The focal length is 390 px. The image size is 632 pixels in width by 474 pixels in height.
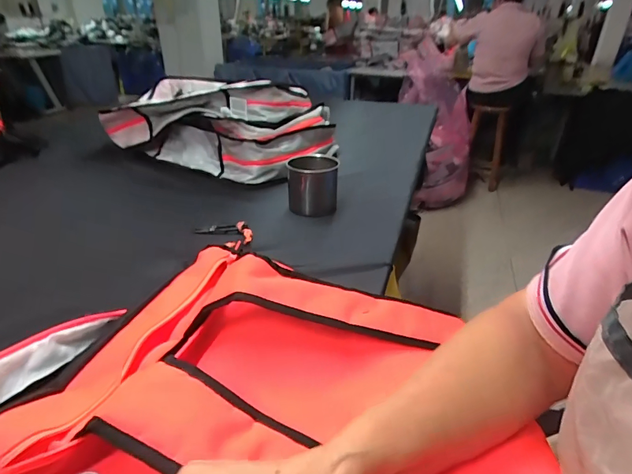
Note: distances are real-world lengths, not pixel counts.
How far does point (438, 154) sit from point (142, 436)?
90.69 inches

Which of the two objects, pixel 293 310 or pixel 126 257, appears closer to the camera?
pixel 293 310

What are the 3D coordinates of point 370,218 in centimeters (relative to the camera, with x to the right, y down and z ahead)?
(11.4, -4.0, 83.0)

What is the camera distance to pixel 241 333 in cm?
42.5

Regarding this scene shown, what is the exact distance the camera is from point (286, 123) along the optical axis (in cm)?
95.1

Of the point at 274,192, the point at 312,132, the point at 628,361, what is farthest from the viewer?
the point at 312,132

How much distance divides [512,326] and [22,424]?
1.293 ft

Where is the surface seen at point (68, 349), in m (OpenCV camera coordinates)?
(-0.253, 0.115, 0.401)

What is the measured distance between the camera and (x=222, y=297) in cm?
39.8

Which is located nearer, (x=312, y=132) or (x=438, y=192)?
(x=312, y=132)

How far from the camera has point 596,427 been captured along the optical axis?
0.599ft

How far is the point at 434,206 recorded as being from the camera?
248.5 cm

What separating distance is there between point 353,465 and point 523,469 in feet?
0.531

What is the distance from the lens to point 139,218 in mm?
859

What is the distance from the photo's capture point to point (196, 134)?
0.931 metres

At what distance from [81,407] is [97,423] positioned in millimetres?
66

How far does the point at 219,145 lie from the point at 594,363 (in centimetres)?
84.1

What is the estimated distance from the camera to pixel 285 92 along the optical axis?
0.943 m

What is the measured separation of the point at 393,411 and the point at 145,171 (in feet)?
2.895

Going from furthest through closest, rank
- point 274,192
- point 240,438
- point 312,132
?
point 312,132 → point 274,192 → point 240,438

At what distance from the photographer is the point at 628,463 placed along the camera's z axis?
0.554ft

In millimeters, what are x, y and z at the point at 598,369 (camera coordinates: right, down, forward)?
(135, 63, 187)

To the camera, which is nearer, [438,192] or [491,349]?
[491,349]
